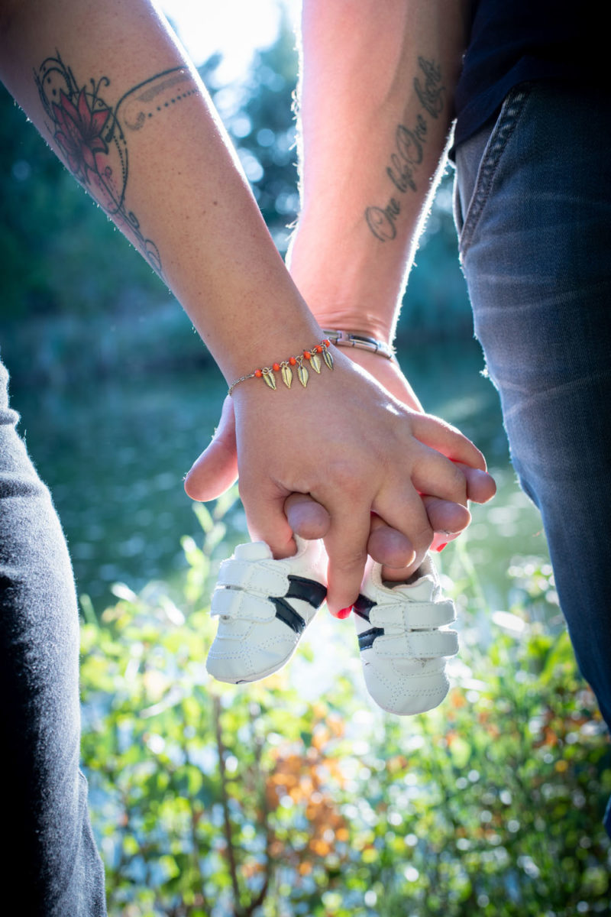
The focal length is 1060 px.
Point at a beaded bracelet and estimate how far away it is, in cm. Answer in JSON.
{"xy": [289, 366], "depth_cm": 54.7}
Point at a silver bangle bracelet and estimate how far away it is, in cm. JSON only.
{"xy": [359, 342], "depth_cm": 67.7}
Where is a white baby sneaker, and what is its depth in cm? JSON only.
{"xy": [405, 639], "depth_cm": 55.9}
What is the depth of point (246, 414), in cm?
55.1
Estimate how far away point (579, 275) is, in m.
0.571
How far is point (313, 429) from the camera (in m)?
0.533
